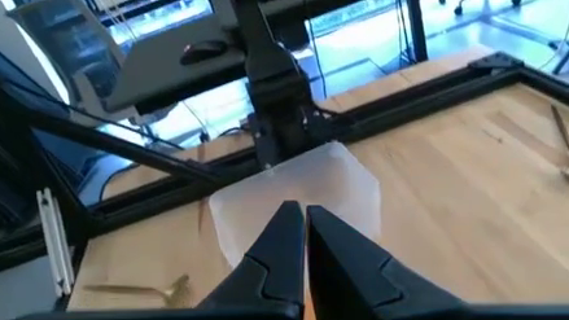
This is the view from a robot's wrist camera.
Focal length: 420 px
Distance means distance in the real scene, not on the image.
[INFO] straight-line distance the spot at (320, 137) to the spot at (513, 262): 31 centimetres
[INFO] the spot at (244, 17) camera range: 60 centimetres
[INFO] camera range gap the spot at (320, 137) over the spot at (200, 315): 60 centimetres
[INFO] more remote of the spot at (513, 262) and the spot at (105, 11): The spot at (105, 11)
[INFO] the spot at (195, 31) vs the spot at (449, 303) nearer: The spot at (449, 303)
